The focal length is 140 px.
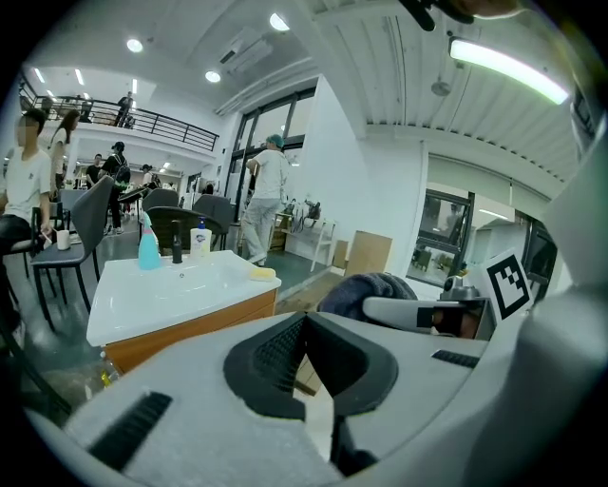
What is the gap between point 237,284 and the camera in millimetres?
483

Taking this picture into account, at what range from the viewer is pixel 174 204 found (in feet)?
4.436

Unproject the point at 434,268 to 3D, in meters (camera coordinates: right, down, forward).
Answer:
(2.297, 0.489, 1.985)

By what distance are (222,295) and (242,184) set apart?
197.40 inches

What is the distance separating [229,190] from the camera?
492.9cm

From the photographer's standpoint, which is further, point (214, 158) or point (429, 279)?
point (214, 158)

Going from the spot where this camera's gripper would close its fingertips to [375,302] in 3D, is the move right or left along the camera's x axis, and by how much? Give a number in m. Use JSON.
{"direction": "right", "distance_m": 0.072}

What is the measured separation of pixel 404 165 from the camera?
77.04 inches

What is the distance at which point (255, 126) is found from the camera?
14.117 ft

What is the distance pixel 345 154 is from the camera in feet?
8.044

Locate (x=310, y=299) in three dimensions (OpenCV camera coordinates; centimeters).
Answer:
(7.1, 64.7, 152.6)

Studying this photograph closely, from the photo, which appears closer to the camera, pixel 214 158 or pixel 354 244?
pixel 354 244

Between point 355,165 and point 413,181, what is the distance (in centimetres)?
104.1

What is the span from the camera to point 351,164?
2.405m

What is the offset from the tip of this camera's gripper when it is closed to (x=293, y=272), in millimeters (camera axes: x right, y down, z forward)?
(-157, 385, 1848)

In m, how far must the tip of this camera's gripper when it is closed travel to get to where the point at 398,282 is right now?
0.124

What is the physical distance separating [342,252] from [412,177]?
5.817ft

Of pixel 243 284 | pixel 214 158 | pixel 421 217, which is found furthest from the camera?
pixel 214 158

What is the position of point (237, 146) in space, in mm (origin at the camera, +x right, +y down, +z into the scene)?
(-2566, -3670, 4735)

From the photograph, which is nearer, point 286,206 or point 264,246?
point 264,246

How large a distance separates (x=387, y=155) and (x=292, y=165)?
2.332 m

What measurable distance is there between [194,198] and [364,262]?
6.198 m

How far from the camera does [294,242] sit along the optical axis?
2904mm

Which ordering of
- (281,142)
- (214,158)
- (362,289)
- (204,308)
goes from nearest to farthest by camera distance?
(362,289)
(204,308)
(281,142)
(214,158)

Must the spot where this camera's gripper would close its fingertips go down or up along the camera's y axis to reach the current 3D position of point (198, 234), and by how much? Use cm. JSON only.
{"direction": "up", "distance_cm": 8.2}

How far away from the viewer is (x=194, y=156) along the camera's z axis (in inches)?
172.41

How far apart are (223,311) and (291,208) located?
6.670 ft
